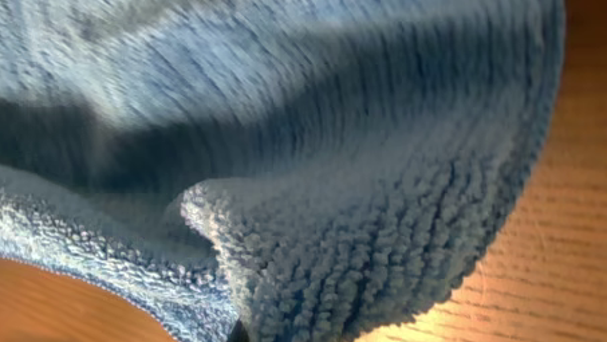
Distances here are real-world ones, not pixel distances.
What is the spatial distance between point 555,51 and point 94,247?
0.489 ft

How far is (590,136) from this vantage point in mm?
103

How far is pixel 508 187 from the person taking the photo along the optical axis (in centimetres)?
10.9

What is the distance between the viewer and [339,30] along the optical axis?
4.46 inches

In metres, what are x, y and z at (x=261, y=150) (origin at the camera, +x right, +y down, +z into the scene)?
(-0.013, -0.006, 0.138)

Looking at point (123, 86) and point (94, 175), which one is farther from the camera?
point (94, 175)

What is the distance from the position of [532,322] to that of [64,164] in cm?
18.3

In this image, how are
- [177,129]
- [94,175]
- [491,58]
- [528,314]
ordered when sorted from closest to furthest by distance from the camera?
[491,58] → [528,314] → [177,129] → [94,175]

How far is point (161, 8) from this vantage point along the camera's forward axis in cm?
13.0

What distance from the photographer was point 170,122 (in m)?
0.149

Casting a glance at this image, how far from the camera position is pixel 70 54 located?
6.04 inches

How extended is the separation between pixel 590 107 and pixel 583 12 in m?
0.021

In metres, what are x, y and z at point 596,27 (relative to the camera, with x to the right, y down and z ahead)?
(0.061, -0.030, 0.095)

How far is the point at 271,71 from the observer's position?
0.126 meters

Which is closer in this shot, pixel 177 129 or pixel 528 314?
pixel 528 314

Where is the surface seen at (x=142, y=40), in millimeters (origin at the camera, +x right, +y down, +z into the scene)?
(-52, -42, 137)

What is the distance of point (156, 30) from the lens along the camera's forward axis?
0.436 feet

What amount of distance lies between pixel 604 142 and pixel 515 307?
53 millimetres

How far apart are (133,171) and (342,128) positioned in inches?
3.45

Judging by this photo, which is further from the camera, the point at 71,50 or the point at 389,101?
the point at 71,50

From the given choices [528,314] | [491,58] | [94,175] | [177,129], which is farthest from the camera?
[94,175]

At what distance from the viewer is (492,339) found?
0.446 ft
